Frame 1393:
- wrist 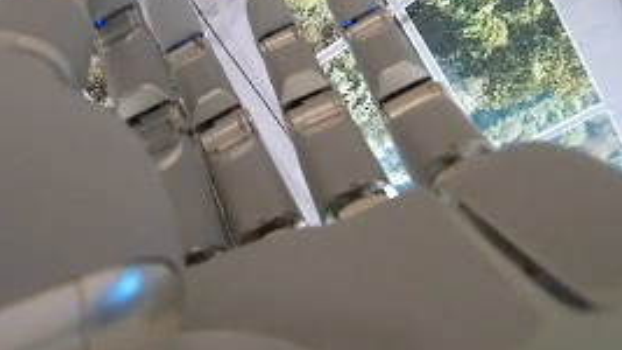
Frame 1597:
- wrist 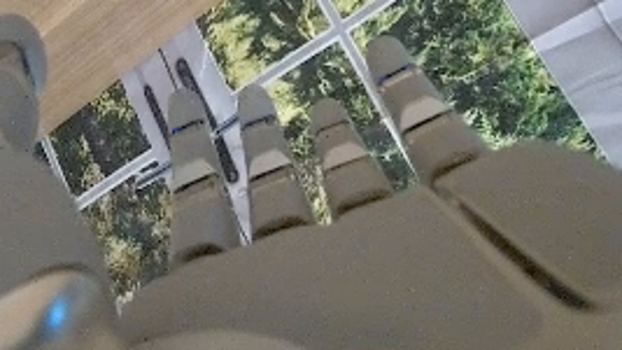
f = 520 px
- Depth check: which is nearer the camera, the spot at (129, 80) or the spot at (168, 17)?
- The spot at (168, 17)
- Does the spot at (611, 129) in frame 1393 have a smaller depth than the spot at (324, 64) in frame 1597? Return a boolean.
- False
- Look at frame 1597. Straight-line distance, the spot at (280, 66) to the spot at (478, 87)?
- 0.16 m
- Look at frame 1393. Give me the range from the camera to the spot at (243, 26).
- 0.52 m
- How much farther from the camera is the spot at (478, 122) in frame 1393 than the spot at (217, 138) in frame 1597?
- 0.10 m
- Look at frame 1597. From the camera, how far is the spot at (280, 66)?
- 0.47 m
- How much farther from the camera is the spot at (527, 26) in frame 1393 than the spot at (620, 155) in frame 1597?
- 0.11 m
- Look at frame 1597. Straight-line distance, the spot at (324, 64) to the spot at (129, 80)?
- 0.20 m
